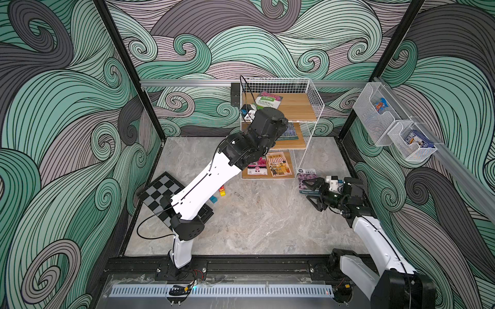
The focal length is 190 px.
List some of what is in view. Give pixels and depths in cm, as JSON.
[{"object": "blue red item in bin", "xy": [381, 105], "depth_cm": 84.4}, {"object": "black base rail", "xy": [207, 268], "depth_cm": 75.6}, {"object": "blue packet in bin", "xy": [413, 136], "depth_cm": 68.1}]
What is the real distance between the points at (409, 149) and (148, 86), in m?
1.219
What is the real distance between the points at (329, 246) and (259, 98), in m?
0.709
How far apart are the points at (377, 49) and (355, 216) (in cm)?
77.8
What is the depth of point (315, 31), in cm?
81.6
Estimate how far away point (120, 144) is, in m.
0.855
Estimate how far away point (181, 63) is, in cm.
91.9
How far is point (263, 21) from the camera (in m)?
0.780
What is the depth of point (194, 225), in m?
0.471
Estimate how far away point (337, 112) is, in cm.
114.2
